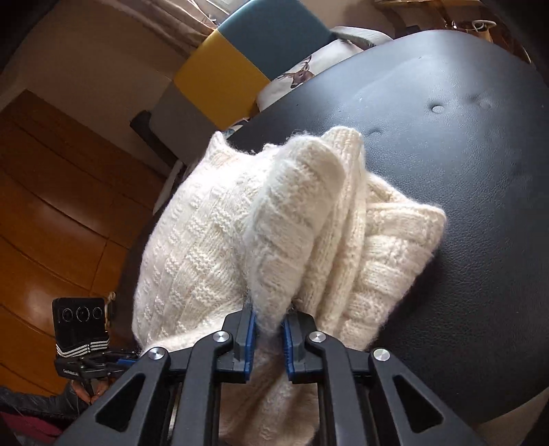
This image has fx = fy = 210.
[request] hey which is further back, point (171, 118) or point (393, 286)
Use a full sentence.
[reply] Looking at point (171, 118) and point (393, 286), the one further back is point (171, 118).
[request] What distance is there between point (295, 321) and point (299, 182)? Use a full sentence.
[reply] A string stretched from point (295, 321) to point (299, 182) would measure 6.3 centimetres.
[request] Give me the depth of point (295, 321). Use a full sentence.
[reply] The estimated depth of point (295, 321) from the camera is 9.0 centimetres.
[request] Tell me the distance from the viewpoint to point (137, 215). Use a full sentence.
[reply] The range from the camera to point (137, 215) is 132.9 centimetres.
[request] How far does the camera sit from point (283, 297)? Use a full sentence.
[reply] Measured from the camera, point (283, 297) is 9.4 centimetres away.
